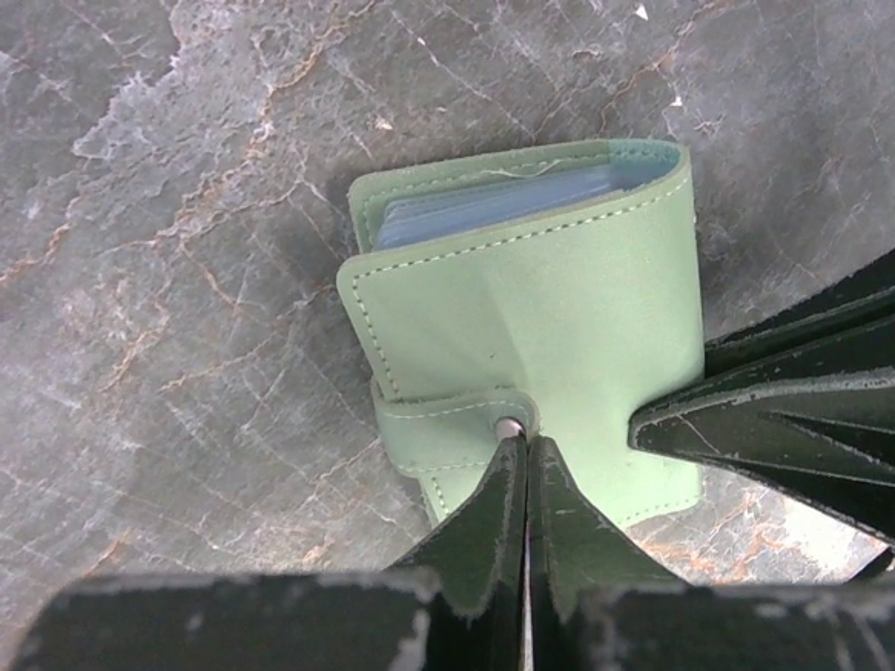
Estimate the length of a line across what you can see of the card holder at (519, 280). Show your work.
Physical size ≈ 7.6 cm
Opposite edges: (364, 350), (700, 326)
Size in the image = √((700 - 364)² + (350 - 326)²) = 337 px
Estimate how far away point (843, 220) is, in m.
0.21
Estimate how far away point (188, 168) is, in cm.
13.9
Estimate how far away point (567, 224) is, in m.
0.13
